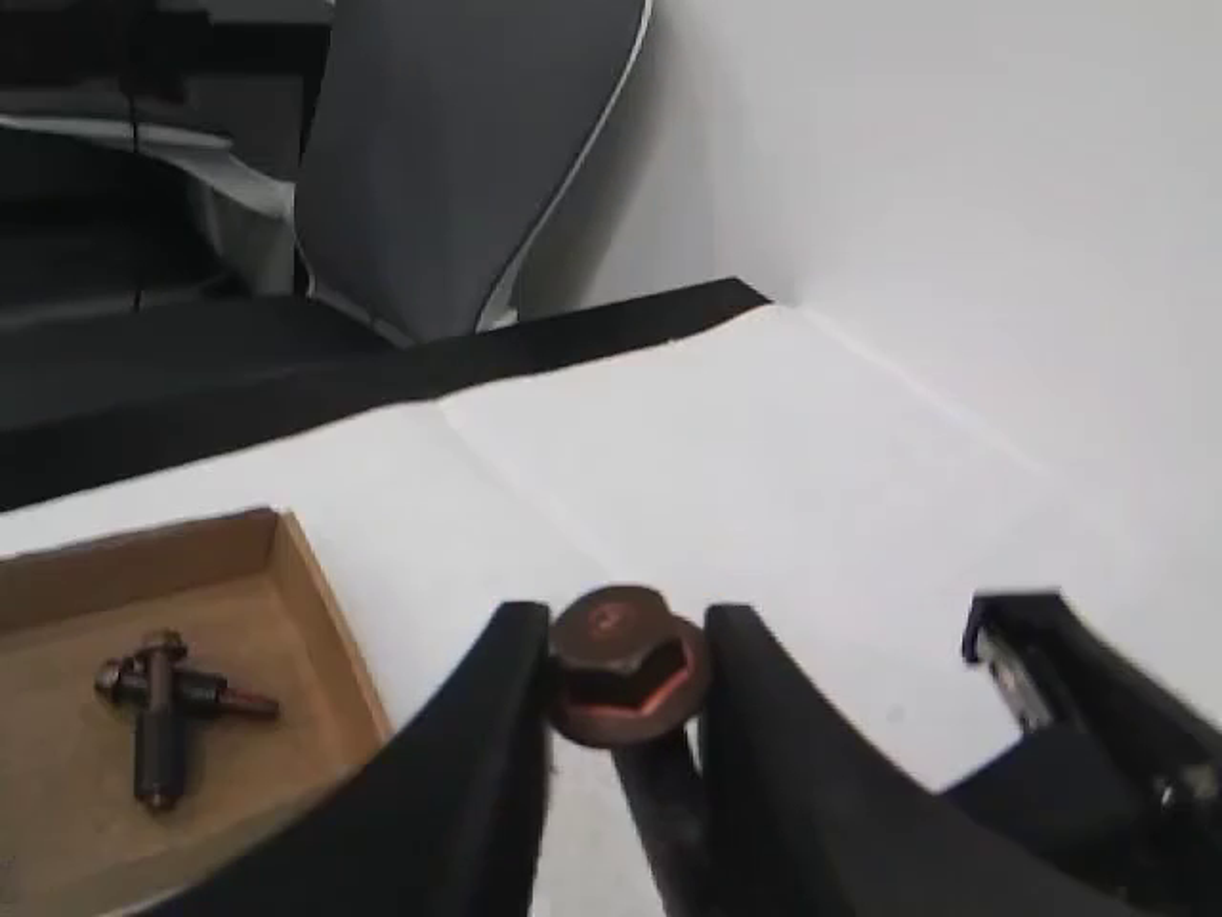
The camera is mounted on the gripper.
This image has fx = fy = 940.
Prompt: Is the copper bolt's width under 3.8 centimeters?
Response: yes

